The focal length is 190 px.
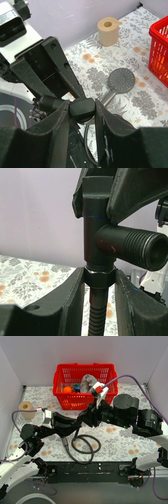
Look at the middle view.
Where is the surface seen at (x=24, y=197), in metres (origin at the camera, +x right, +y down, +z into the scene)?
(-0.252, -0.231, 0.813)

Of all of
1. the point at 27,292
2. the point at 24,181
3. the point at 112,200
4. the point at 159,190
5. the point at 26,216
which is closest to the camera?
the point at 112,200

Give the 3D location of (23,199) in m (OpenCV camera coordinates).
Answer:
(-0.257, -0.223, 0.819)

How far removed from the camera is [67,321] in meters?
0.078

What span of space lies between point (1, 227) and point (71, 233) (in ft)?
1.139

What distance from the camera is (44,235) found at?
87.9 cm

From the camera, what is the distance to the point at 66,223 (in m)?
0.824

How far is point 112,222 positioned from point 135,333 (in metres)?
0.074

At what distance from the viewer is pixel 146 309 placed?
0.070 m

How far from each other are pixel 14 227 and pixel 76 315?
0.870m

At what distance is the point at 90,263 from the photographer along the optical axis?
0.453 feet

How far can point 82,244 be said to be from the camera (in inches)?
33.56

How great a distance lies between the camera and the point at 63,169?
716mm

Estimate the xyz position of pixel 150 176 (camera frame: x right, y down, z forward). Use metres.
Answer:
(0.046, -0.052, 0.125)

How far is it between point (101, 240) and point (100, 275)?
0.102 ft

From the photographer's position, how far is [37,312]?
65 millimetres

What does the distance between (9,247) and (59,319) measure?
965 mm

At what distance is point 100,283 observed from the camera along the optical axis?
13.9 centimetres

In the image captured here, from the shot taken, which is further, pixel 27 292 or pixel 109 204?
pixel 27 292

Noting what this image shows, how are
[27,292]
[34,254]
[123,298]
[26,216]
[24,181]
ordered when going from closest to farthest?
[123,298] → [27,292] → [24,181] → [26,216] → [34,254]

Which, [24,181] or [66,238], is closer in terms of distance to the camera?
[24,181]

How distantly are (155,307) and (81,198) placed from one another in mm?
88

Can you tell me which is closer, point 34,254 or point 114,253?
point 114,253
